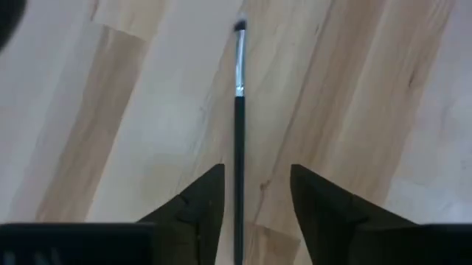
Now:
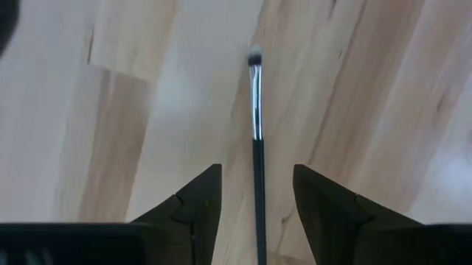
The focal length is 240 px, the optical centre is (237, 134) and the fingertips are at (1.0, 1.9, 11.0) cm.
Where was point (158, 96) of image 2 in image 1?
[150, 53]
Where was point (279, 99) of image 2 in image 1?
[260, 65]
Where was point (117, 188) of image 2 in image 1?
[98, 143]
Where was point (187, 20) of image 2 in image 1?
out of view
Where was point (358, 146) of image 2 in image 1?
[334, 119]
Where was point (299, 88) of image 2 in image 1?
[279, 56]
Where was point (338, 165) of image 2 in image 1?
[316, 137]
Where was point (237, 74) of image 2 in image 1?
[223, 39]
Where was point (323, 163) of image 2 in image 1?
[301, 133]
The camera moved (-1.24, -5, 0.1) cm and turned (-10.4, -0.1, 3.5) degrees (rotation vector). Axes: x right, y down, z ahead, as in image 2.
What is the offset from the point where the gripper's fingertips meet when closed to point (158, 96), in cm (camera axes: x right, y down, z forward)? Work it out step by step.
Same point in image 1: (150, 53)
Lens distortion: small
Corrected for the turn = (150, 53) rotated by (10.4, 0.1, -3.5) degrees = (137, 7)
Disparity in y = 7 - 96 = -89 px
Pixels from centre = 7 - 134 = -127 px
Depth = (focal length * move down - pixels from centre * move ahead) / disparity = (240 * (-5) - (-127) * 0.1) / (-89) = (-1200 - (-12.7)) / (-89) = -1187.3 / (-89) = 13.3 cm
Right of the camera = (x - centre x) * depth / focal length = (158 - 237) * 13.3 / 240 = -4.4 cm
Down from the camera = (y - centre y) * depth / focal length = (96 - 134) * 13.3 / 240 = -2.1 cm
Offset = (right, down, depth) - fingertips = (-4.4, -2.1, 13.3) - (1.0, 1.9, 11.0) = (-5.4, -4.0, 2.3) cm
Is that point where the fingertips would close? no
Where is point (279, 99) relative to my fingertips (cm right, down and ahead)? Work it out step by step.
Same point in image 1: (260, 65)
Lens distortion: small
Corrected for the turn = (260, 65) rotated by (10.4, 0.1, -3.5) degrees = (256, 13)
Disparity in y = 13 - 99 = -86 px
Pixels from centre = 13 - 134 = -121 px
Depth = (focal length * move down - pixels from centre * move ahead) / disparity = (240 * (-5) - (-121) * 0.1) / (-86) = (-1200 - (-12.1)) / (-86) = -1187.9 / (-86) = 13.8 cm
Right of the camera = (x - centre x) * depth / focal length = (279 - 237) * 13.8 / 240 = 2.4 cm
Down from the camera = (y - centre y) * depth / focal length = (99 - 134) * 13.8 / 240 = -2.0 cm
Offset = (right, down, depth) - fingertips = (2.4, -2.0, 13.8) - (1.0, 1.9, 11.0) = (1.4, -3.9, 2.8) cm
Is that point where the fingertips would close? no
